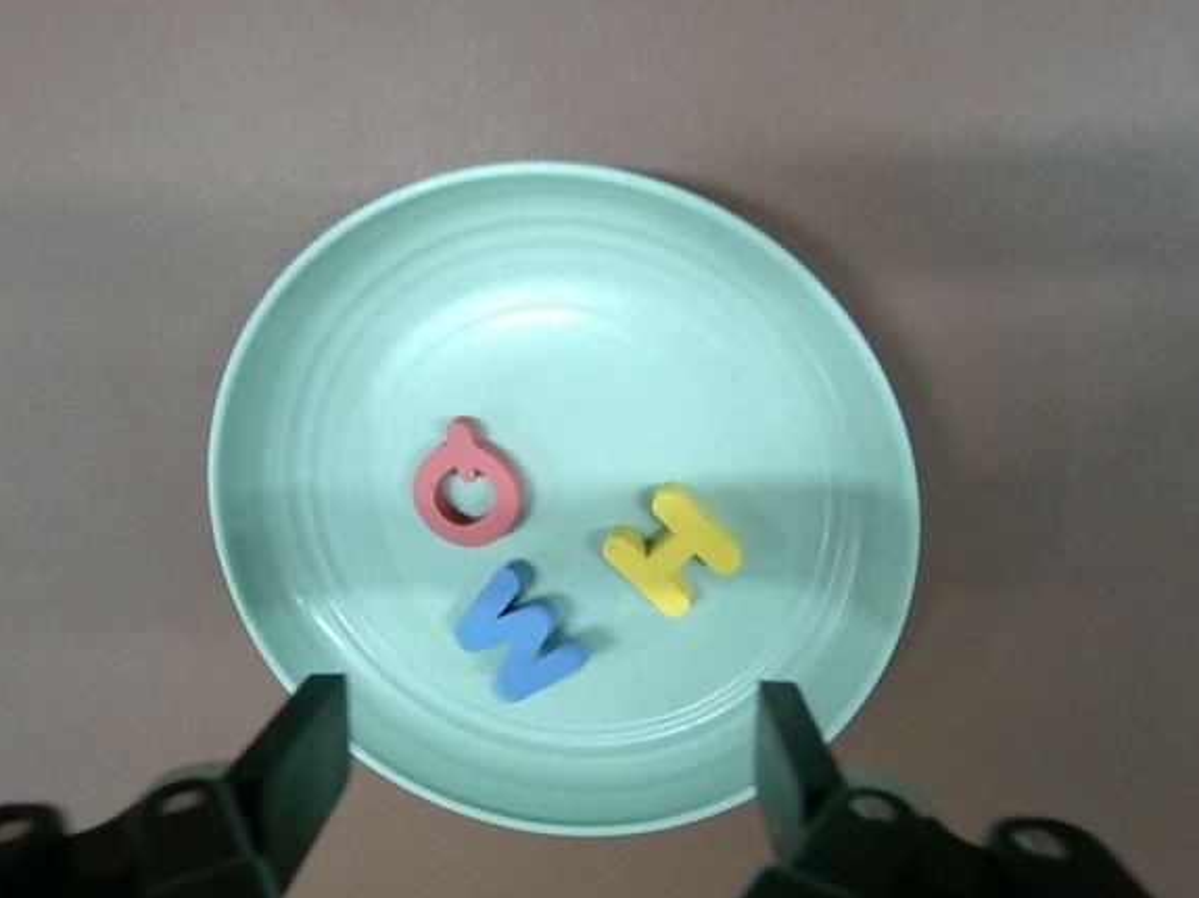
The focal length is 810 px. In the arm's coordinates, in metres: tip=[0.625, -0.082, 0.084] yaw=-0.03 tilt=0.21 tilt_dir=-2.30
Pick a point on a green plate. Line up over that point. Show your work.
Green plate: pixel (807, 335)
Going straight down, the gripper lands at: (608, 558)
Error right in the image ~ 0.055 m
Error up in the image ~ 0.071 m
Image right, in the arm's axes = (cos(yaw), sin(yaw)) = (cos(-0.03), sin(-0.03)) = (1.000, -0.030)
Image up, in the arm's axes = (-sin(yaw), cos(yaw)) = (0.030, 1.000)
Move = error right * image right + error up * image up = 0.055 * (1.000, -0.030) + 0.071 * (0.030, 1.000) = (0.057, 0.069) m
Target = tip + move = (0.625, -0.082) + (0.057, 0.069) = (0.682, -0.013) m
Distance to move = sqrt(0.057**2 + 0.069**2) = 0.089 m
Lined up already (within 0.02 m)? 0.089 >= 0.02, so no
